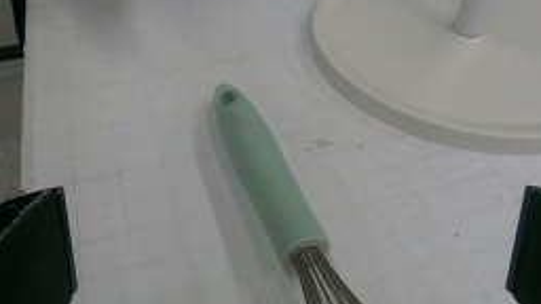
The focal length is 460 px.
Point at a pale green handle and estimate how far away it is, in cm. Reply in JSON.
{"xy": [294, 231], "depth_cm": 18.5}
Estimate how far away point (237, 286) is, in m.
0.199
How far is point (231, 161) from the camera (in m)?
0.234
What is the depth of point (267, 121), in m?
0.267
